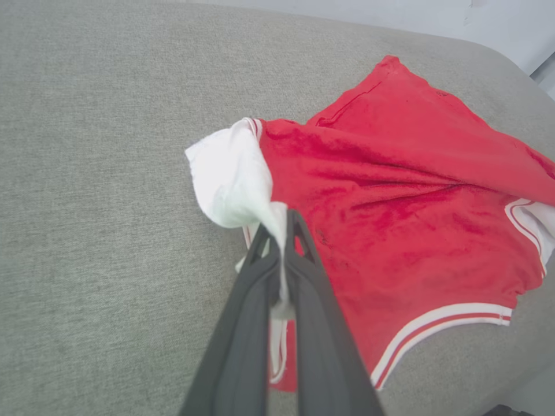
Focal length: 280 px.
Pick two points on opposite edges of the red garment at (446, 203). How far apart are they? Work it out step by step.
True size ≈ 28.6 cm
Opposite edges: (373, 71), (509, 317)
Size in the image = √((509 - 373)² + (317 - 71)²) = 281 px
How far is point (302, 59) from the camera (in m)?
0.33
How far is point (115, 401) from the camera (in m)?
0.14
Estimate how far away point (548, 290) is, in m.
0.27
